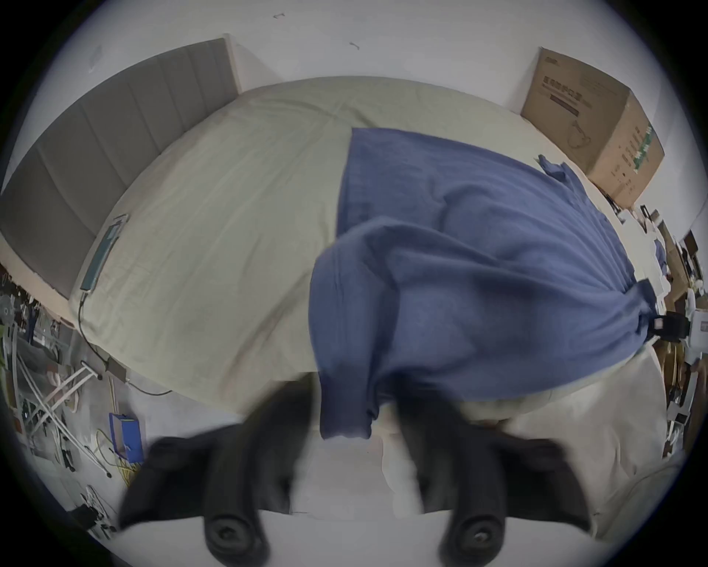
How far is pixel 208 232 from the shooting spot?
0.191 metres

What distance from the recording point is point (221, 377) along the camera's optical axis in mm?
128

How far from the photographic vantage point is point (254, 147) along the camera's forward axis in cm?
27.7

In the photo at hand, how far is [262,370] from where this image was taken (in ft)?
0.434

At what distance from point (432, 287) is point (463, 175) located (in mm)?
185

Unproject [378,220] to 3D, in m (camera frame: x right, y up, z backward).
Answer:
(0.023, 0.060, -0.189)

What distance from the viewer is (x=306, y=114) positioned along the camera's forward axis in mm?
341

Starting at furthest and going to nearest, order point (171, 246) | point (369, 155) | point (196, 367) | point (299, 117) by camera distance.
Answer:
1. point (299, 117)
2. point (369, 155)
3. point (171, 246)
4. point (196, 367)

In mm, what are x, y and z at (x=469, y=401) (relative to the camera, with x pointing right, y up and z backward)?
(87, -89, -128)

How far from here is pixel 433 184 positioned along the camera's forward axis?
0.219m

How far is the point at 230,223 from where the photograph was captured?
0.195 m

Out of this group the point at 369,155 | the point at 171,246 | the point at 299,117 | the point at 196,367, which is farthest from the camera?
the point at 299,117

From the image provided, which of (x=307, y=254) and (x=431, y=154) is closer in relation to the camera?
(x=307, y=254)

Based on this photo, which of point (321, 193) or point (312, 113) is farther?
point (312, 113)

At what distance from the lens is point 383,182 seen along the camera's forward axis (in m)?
0.220

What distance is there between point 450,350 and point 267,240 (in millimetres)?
182

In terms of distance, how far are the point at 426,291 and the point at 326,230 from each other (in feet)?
0.339

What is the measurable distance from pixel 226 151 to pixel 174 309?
0.999ft

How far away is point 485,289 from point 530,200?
194mm

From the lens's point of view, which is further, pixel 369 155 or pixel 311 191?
pixel 369 155

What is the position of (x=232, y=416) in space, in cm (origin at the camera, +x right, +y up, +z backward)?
(-8.8, -9.6, -11.5)

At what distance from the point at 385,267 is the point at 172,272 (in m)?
0.220

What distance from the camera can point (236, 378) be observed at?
0.421ft
